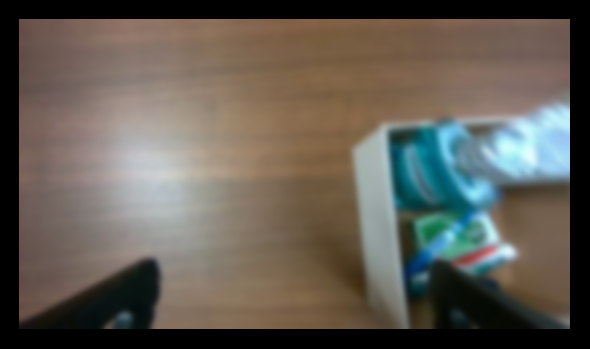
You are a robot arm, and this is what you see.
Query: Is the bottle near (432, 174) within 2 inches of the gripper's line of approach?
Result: no
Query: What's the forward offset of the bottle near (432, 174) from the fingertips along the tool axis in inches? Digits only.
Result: 5.4
